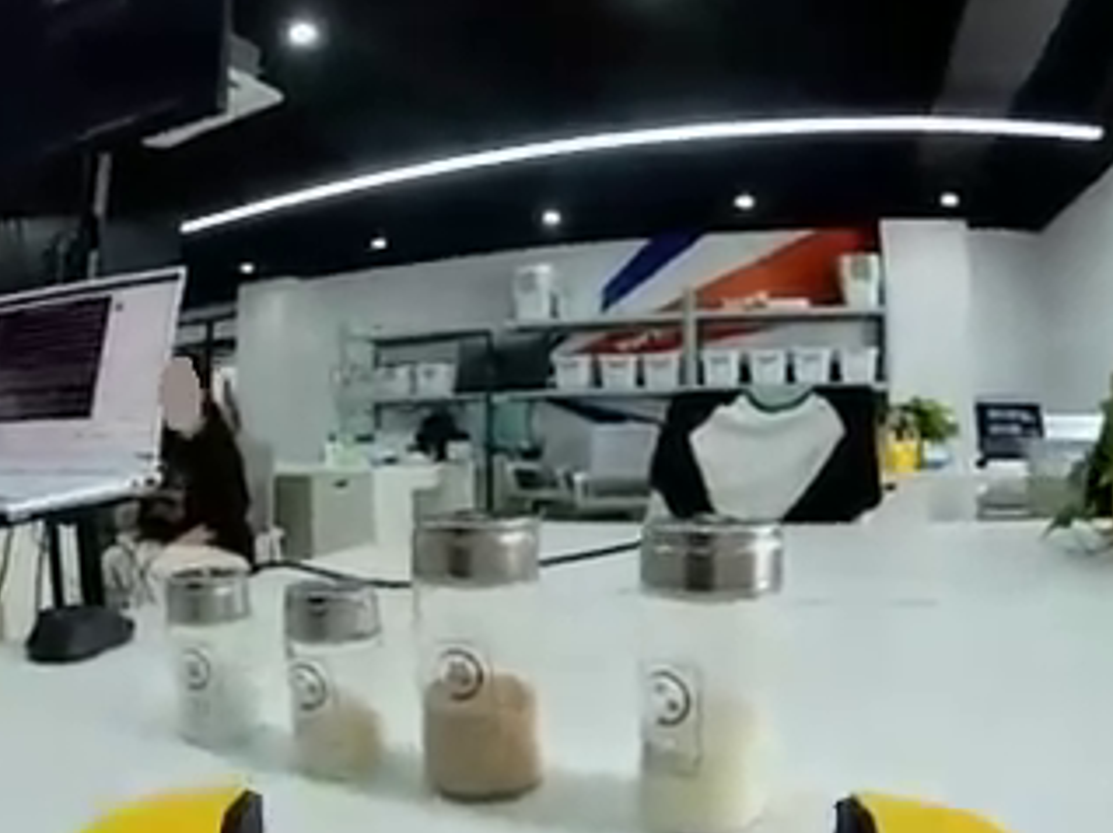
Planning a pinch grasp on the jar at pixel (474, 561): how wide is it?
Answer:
43 mm
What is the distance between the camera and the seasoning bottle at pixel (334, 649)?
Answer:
316 mm
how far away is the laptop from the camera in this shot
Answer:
767 mm
